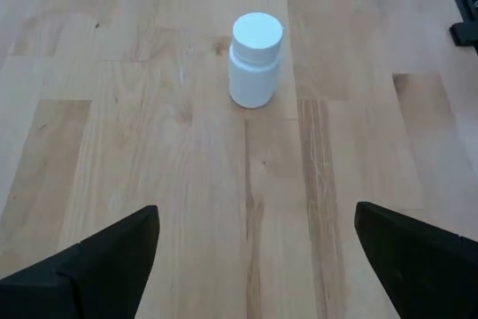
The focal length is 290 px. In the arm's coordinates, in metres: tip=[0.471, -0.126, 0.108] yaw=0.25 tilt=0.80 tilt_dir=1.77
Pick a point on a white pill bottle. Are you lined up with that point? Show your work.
White pill bottle: at (257, 27)
Spot straight below the gripper: (236, 254)
Gap right in the picture ≈ 0.011 m
Gap up in the picture ≈ 0.142 m
Picture right, in the arm's axes = (cos(yaw), sin(yaw)) = (cos(0.25), sin(0.25)) = (0.969, 0.247)
Picture up, in the arm's axes = (-sin(yaw), cos(yaw)) = (-0.247, 0.969)
Move = gap right × picture right + gap up × picture up = 0.011 × (0.969, 0.247) + 0.142 × (-0.247, 0.969) = (-0.024, 0.140) m
Target = tip + move = (0.471, -0.126) + (-0.024, 0.140) = (0.447, 0.014) m
Distance to move = √((-0.024)² + 0.140²) = 0.142 m
Lined up (within 0.02 m)? 0.142 ≥ 0.02, so no
